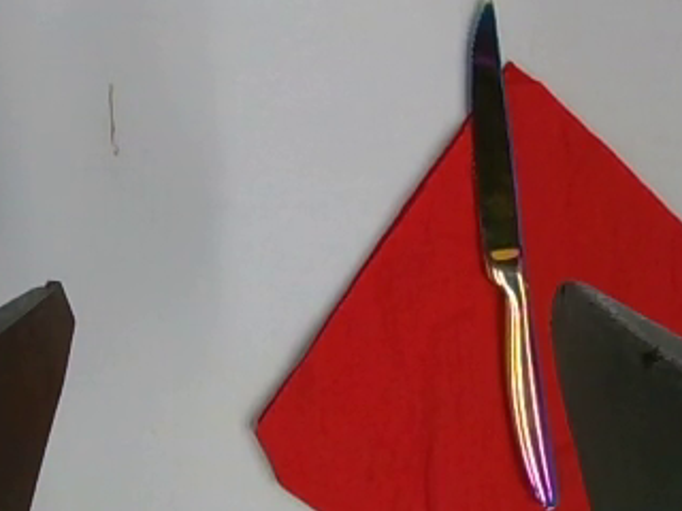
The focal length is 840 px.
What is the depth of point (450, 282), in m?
0.341
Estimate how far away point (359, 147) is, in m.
0.331
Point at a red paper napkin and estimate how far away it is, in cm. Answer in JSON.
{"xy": [386, 433], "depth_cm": 33.0}
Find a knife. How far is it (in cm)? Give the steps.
Location: (495, 184)
Edges: (475, 21), (537, 499)
Span in pixels = √((537 − 475)² + (499 − 21)²) = 482 px
Physical span ≈ 20.4 cm
Distance = focal length × physical span / span in pixels = 840 × 20.4 / 482 = 35.6 cm
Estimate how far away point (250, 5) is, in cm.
31.6
